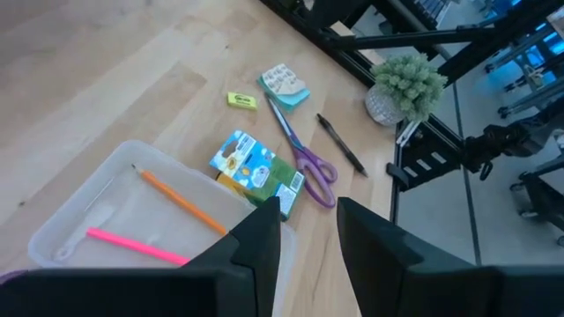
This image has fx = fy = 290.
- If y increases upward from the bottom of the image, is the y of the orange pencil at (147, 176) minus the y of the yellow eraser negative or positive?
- negative
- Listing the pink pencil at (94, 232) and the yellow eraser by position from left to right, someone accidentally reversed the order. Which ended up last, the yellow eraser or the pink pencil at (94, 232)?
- the pink pencil
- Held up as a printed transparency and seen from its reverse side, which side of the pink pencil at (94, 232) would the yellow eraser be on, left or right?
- left
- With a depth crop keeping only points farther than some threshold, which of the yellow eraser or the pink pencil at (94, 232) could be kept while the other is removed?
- the yellow eraser
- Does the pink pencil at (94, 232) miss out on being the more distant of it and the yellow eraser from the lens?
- yes
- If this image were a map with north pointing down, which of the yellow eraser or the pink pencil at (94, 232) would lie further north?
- the pink pencil
